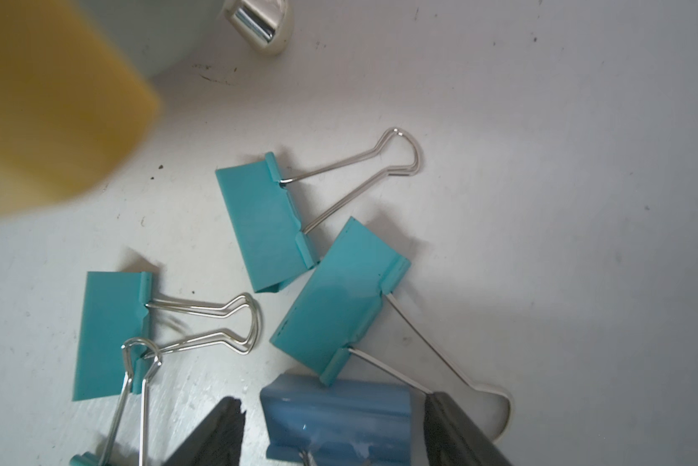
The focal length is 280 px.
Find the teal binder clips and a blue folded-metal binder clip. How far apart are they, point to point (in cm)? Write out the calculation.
Teal binder clips: at (341, 303), depth ≈ 9.5 cm
Blue folded-metal binder clip: at (337, 420), depth ≈ 8.7 cm
Gap across the image ≈ 3.2 cm
Depth gap = 9.5 - 8.7 = 0.8 cm
Distance = √(gap across the image² + depth gap²) = √(3.2² + 0.8²) = 3.3 cm
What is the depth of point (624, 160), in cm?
9.3
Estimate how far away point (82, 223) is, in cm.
14.6
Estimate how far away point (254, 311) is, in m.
0.11
